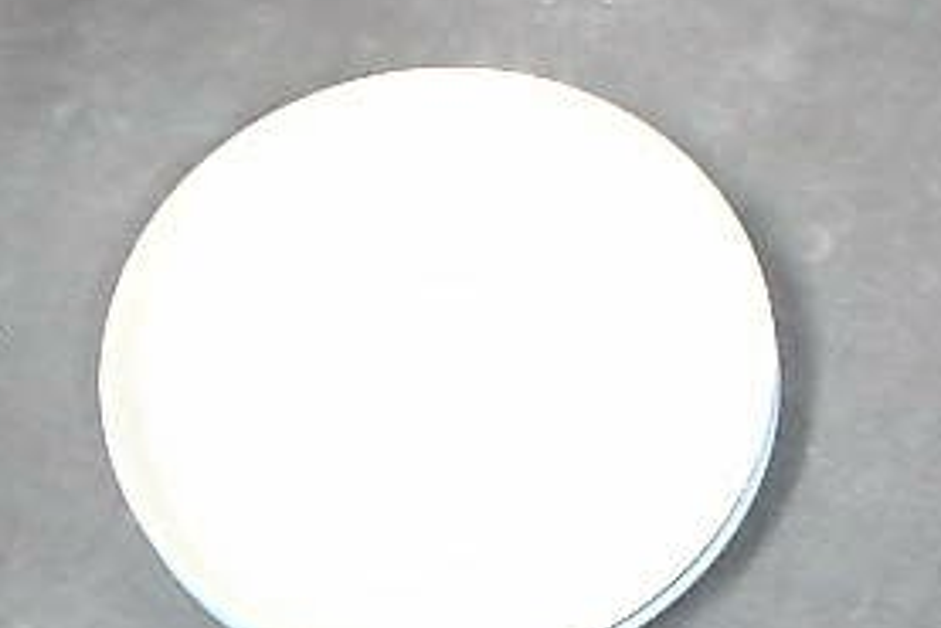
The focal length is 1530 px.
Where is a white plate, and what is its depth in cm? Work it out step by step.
Pixel: (446, 378)
Edge pixels: (103, 376), (776, 376)
Apparent size = 776 − 103 = 673 px
Physical size ≈ 21.0 cm
Depth = focal length × physical size / apparent size = 1530 × 21.0 / 673 = 47.7 cm
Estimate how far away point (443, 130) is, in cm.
51.8
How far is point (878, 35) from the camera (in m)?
0.537
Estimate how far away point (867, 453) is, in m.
0.457
